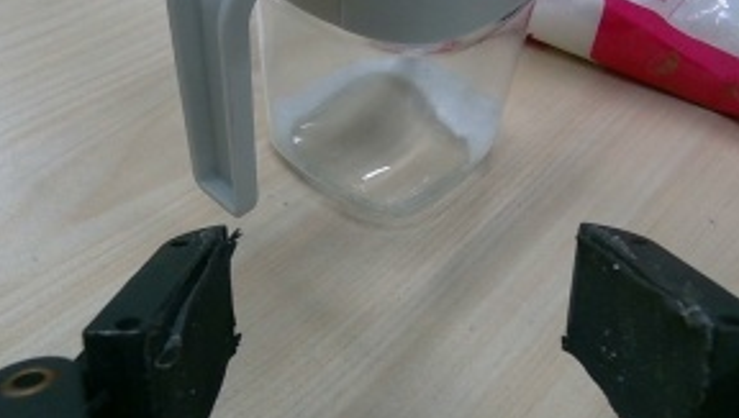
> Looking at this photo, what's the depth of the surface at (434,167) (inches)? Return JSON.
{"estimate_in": 7.8}
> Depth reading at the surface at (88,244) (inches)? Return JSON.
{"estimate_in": 6.9}
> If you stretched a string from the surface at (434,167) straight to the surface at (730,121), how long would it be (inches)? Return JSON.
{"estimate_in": 5.2}
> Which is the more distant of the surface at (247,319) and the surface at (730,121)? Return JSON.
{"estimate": "surface at (730,121)"}
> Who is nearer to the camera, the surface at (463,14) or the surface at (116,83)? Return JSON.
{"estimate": "surface at (463,14)"}
